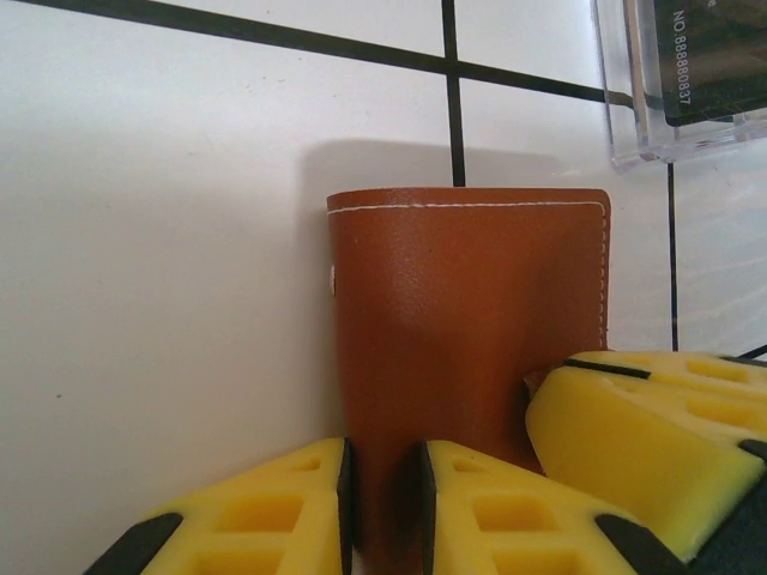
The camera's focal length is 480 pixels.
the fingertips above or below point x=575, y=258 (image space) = below
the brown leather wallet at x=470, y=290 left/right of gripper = right
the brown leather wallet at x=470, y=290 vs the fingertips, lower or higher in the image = higher
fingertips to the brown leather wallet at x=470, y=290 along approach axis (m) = 0.014
